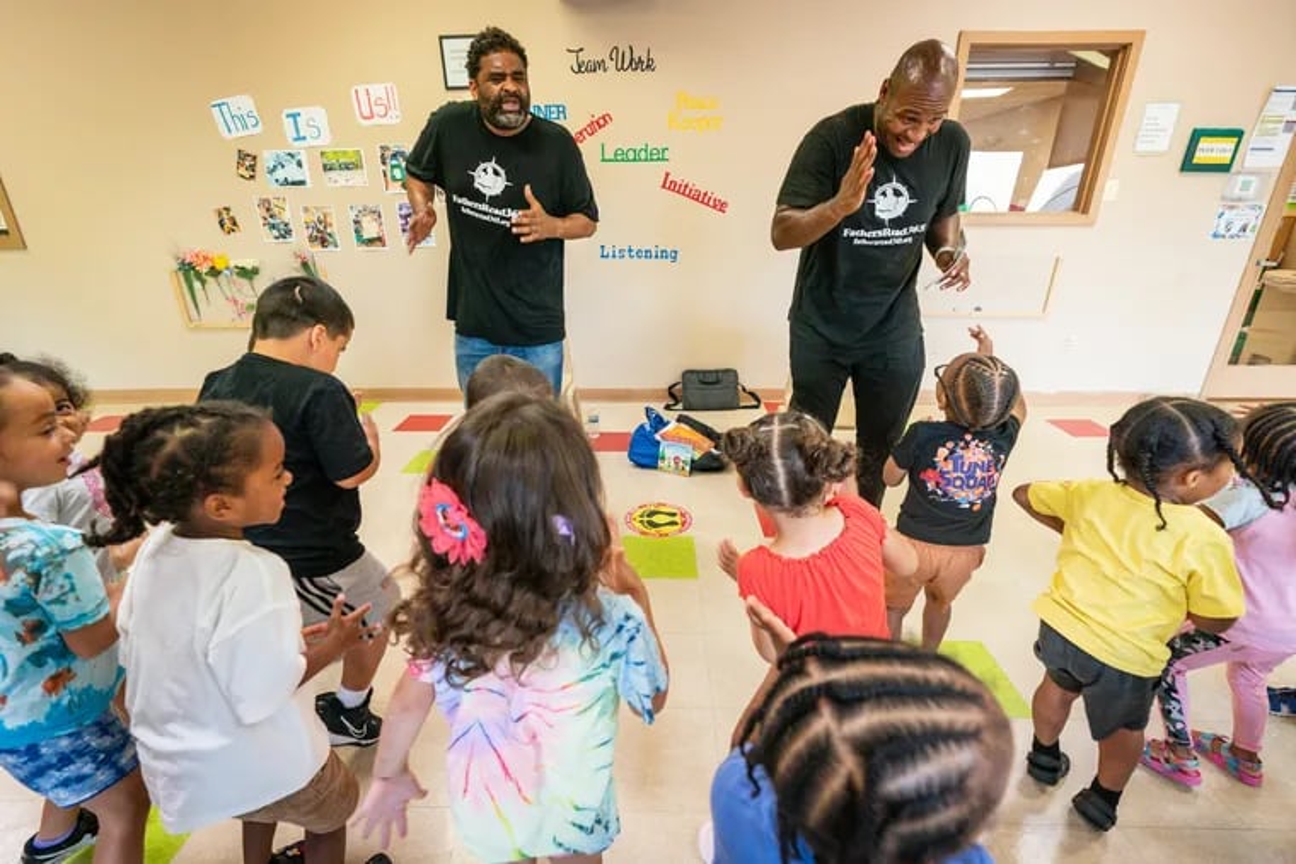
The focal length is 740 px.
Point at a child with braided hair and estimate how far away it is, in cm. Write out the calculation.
Pixel: (1129, 585)
Edges: (1071, 803), (1180, 401)
Apparent span = √((1180 − 1071)² + (803 − 401)²) = 417 px
Physical span ≈ 89.0 cm
Depth = focal length × physical span / apparent span = 740 × 89.0 / 417 = 157.9 cm
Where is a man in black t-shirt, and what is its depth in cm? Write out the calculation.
Pixel: (873, 247)
Edges: (860, 493), (911, 46)
Apparent span = √((911 − 860)² + (493 − 46)²) = 450 px
Physical span ≈ 135.9 cm
Depth = focal length × physical span / apparent span = 740 × 135.9 / 450 = 223.5 cm
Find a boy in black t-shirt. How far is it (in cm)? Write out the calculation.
Pixel: (318, 478)
Edges: (283, 280), (365, 743)
Apparent span = √((365 − 283)² + (743 − 280)²) = 470 px
Physical span ≈ 110.6 cm
Depth = focal length × physical span / apparent span = 740 × 110.6 / 470 = 174.1 cm
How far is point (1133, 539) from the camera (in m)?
1.553
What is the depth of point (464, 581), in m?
1.170
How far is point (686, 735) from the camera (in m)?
2.023
